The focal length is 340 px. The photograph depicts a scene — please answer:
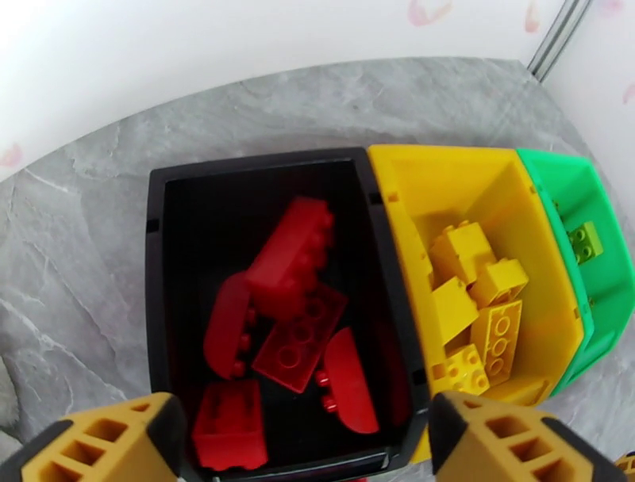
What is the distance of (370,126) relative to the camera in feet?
0.949

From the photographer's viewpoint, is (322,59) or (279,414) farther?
(322,59)

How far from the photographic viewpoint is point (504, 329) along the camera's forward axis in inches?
7.43

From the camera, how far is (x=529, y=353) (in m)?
0.189

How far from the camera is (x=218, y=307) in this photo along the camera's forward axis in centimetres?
17.9

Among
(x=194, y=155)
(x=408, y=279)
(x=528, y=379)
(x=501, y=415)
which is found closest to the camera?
(x=501, y=415)

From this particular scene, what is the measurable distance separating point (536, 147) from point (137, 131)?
0.441 m

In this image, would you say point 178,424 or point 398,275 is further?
point 398,275

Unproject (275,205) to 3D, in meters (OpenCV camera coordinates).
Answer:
(-0.018, -0.025, 0.195)

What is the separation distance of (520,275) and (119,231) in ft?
0.958

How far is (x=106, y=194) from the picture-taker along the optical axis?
239 millimetres

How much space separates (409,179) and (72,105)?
0.300 meters

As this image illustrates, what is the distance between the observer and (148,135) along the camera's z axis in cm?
26.5

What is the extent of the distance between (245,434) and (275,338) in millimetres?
66

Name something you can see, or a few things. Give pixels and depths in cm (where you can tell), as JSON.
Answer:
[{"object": "yellow bin", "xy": [477, 171], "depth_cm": 20.1}, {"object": "green bin", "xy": [615, 238]}, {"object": "black bin", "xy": [157, 262], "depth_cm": 14.2}]

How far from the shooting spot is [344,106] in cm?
29.6

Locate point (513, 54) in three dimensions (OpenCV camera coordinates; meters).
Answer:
(0.337, -0.317, 0.386)

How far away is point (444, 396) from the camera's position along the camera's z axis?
83 mm
